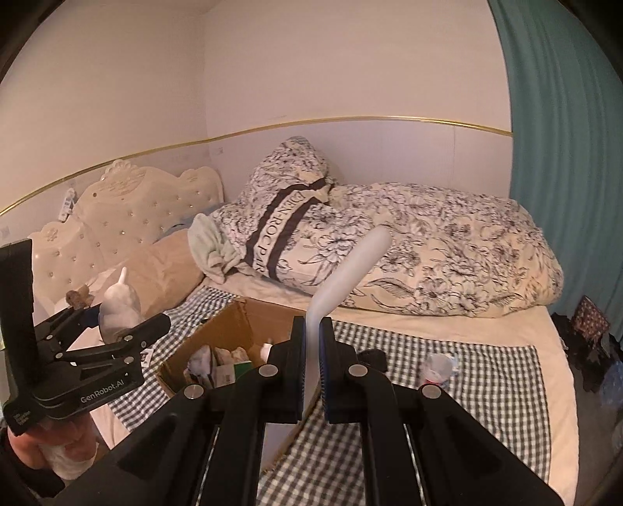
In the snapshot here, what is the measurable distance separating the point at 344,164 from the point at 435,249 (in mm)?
841

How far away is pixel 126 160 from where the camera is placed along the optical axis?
106.6 cm

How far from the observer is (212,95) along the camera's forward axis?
4.780ft

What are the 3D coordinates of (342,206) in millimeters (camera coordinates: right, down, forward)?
(119, -209, 886)

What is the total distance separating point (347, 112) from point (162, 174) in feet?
4.014

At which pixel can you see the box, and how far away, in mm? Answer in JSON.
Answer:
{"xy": [230, 323], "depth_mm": 495}

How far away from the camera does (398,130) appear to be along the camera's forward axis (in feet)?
3.471

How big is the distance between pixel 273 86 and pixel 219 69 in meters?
0.599

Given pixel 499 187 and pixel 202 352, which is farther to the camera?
pixel 499 187

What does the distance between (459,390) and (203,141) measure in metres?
2.099

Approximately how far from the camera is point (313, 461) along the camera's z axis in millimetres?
304

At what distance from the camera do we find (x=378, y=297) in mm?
619

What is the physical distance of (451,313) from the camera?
57.0cm

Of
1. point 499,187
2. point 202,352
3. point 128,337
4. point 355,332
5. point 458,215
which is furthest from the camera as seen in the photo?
point 499,187

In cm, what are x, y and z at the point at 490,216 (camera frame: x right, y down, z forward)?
(61.4, -15.3, 64.7)

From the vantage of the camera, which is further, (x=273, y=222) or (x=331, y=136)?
(x=331, y=136)

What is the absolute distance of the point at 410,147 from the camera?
1.069 metres

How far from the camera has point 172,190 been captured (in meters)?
1.372
